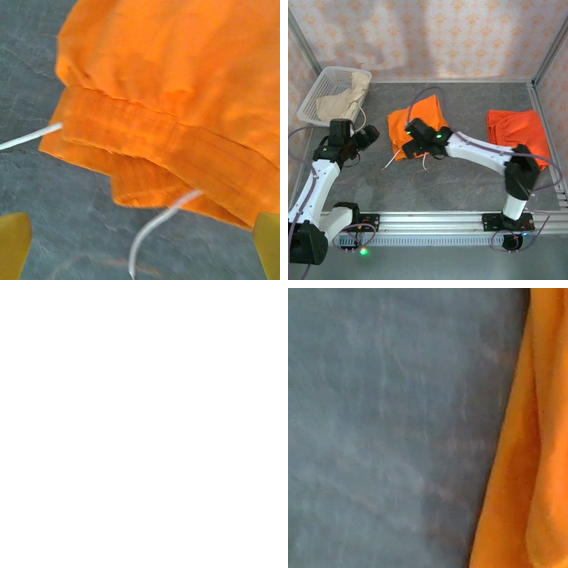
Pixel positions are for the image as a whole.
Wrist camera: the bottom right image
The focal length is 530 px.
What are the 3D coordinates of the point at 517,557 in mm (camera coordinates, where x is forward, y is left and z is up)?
(258, -44, -65)

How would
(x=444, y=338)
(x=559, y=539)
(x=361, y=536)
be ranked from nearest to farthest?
(x=559, y=539), (x=361, y=536), (x=444, y=338)

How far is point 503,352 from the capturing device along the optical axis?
0.288 metres

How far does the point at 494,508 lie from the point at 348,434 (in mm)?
81

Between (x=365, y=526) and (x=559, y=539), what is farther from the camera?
(x=365, y=526)

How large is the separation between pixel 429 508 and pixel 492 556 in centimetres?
3.9

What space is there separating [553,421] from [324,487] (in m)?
0.107

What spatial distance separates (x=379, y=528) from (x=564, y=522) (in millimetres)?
85

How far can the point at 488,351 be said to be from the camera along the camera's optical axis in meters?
0.284

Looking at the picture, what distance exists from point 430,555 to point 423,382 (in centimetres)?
8.4

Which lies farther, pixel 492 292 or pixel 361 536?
pixel 492 292

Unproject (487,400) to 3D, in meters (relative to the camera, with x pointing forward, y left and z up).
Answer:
(0.281, -0.032, 0.014)

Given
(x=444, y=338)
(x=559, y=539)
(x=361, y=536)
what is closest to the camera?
(x=559, y=539)

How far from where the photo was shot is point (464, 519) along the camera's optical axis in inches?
10.49

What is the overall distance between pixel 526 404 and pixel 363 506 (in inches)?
3.92

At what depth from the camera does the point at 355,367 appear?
0.250 metres

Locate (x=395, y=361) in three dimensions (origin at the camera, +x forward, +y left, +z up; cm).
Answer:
(25.9, 1.5, 3.1)

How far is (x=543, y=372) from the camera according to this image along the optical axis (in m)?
0.264

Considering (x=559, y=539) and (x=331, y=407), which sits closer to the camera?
(x=559, y=539)

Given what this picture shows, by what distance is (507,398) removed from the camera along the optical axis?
0.286 metres

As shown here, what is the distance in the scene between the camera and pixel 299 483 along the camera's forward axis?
23.3 centimetres

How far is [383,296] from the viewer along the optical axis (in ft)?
0.854

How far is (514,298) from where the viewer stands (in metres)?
0.296
